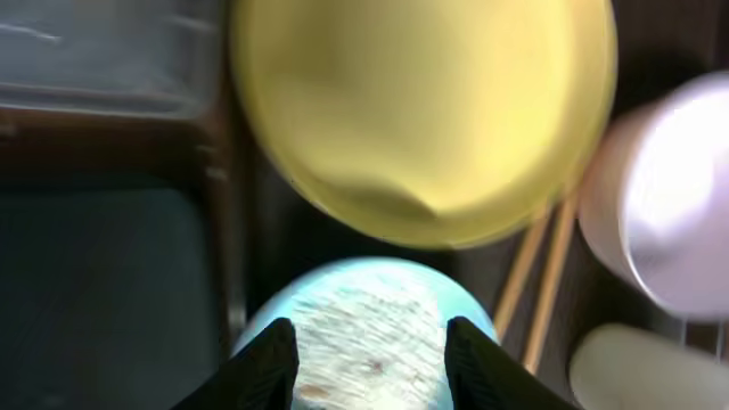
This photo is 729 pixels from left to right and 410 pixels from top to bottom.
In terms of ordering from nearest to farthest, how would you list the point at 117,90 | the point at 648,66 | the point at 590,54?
the point at 117,90 → the point at 590,54 → the point at 648,66

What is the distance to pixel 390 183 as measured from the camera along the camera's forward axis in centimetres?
19.6

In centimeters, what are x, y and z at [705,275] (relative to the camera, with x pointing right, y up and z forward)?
(18.0, -3.7, 19.5)

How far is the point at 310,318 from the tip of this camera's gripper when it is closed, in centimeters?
9.9

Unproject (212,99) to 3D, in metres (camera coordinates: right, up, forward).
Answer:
(-0.074, 0.051, 0.176)

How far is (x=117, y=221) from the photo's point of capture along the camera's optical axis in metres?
0.176

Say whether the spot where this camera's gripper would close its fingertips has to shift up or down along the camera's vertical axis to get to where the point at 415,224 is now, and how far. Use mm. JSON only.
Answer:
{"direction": "up", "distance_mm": 23}

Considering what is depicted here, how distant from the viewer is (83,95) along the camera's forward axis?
165 millimetres

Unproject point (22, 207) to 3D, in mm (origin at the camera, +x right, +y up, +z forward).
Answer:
(-158, -1, 168)

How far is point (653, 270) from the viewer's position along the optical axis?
0.201 m

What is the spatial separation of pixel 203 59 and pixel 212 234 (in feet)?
0.273

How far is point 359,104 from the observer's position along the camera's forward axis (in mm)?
189

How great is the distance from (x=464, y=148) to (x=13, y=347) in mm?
243

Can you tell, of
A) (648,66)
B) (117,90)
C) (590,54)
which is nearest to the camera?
(117,90)

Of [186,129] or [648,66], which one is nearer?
[186,129]

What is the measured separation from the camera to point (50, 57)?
0.526ft

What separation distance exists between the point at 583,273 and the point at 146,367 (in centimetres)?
25.2

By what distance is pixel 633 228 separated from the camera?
0.225m

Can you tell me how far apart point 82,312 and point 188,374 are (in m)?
0.059

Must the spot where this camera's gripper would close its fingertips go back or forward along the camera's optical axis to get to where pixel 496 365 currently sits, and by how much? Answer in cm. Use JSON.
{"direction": "back", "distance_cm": 2.7}

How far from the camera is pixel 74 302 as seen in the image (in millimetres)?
177

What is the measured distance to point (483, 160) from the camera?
0.203 meters

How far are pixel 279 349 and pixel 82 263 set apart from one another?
0.147 meters

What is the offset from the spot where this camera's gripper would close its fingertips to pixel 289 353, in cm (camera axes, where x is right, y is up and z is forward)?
(-1.9, -0.5, 0.1)

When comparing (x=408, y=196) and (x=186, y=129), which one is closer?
(x=186, y=129)

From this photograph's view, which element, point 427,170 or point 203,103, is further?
point 427,170

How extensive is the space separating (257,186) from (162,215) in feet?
0.157
